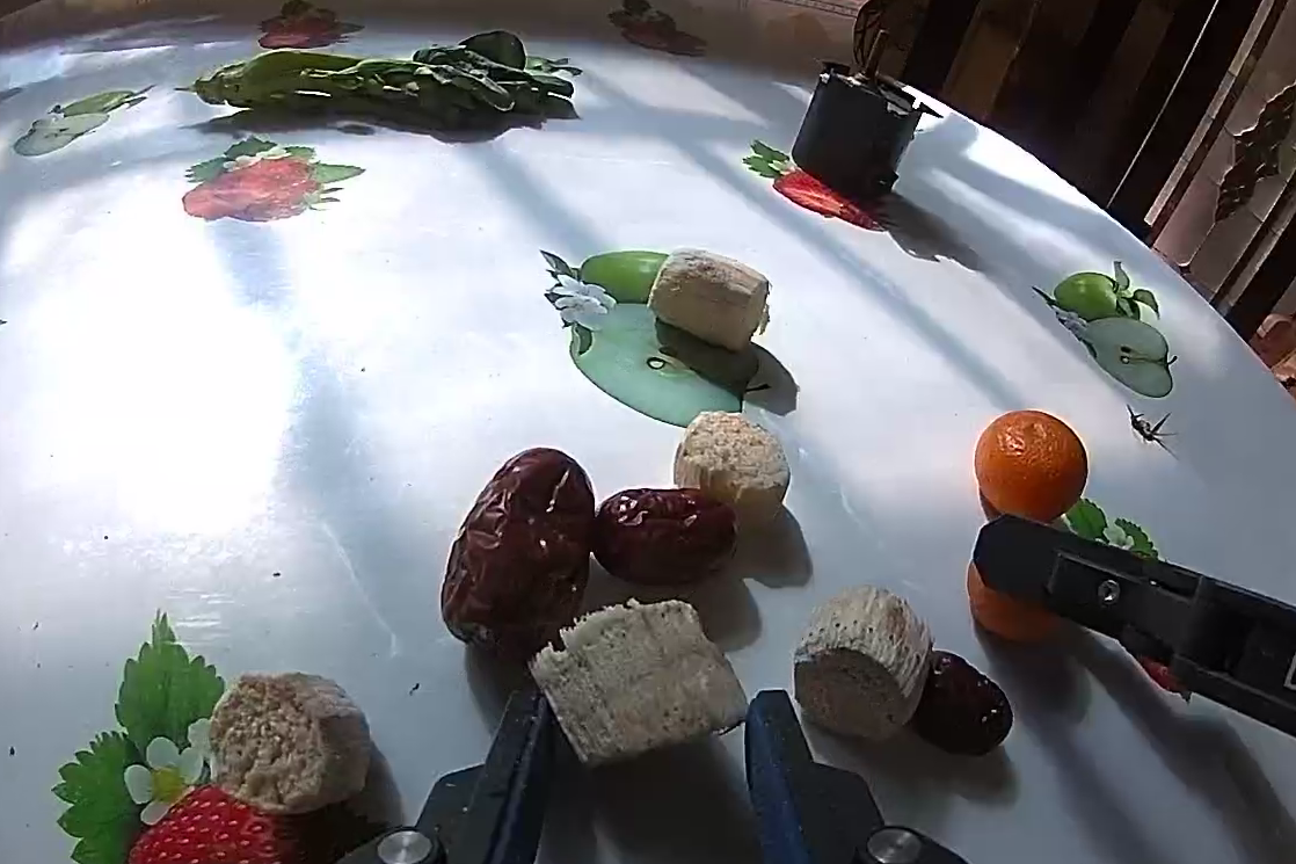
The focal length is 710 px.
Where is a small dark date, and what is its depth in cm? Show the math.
Location: (655, 535)
Opposite edges: (664, 488), (664, 585)
Apparent size = 585 - 488 = 97 px
True size ~ 2.0 cm
Distance from the camera = focal length * true size / apparent size = 710 * 2.0 / 97 = 14.6 cm
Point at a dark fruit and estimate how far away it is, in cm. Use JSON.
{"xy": [965, 713], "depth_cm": 13.8}
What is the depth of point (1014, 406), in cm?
24.3
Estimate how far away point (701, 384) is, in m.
0.203
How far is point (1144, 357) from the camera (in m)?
0.299
